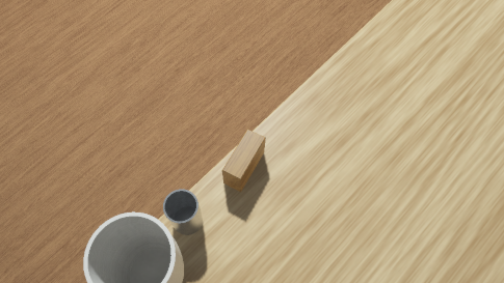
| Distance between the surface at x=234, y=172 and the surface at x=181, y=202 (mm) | 63 |
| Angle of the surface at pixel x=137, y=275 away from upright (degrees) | 90 |
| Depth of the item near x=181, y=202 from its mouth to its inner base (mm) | 45 |
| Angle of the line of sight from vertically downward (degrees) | 28 |
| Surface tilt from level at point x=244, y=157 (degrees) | 1 |
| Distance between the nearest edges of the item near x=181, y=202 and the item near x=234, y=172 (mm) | 39 |
